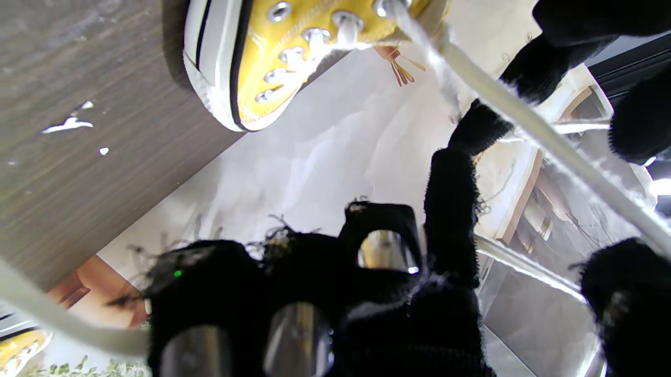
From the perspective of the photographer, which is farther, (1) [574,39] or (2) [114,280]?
(2) [114,280]

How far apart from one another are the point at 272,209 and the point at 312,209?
75 millimetres

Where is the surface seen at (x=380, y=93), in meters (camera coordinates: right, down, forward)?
(0.110, -0.229, 0.658)

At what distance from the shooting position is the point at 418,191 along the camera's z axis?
64.0 cm

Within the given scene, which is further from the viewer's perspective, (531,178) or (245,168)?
(531,178)

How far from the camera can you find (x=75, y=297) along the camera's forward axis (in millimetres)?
349

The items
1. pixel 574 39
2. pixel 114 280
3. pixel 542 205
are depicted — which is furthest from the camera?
pixel 542 205

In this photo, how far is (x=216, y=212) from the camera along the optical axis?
1.495 ft

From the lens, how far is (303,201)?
1.749ft

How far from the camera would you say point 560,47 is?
0.099 m

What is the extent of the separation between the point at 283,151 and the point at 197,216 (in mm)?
188

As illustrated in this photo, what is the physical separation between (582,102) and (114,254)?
48.83 inches

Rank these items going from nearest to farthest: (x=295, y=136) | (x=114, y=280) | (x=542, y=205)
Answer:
1. (x=114, y=280)
2. (x=295, y=136)
3. (x=542, y=205)

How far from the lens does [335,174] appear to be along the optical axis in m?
0.573

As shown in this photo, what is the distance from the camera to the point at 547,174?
81.0 centimetres

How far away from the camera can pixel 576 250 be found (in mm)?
792

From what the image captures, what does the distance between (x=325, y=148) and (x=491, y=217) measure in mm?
443

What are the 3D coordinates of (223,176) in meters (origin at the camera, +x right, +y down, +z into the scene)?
(-0.180, -0.028, 0.470)

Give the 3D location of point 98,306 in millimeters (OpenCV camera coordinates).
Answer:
(-299, 144, 361)

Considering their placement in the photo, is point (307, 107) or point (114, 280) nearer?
point (114, 280)

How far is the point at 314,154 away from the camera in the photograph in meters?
0.564

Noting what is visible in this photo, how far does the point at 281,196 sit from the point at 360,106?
0.281 m

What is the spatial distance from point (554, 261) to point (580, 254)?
122 mm
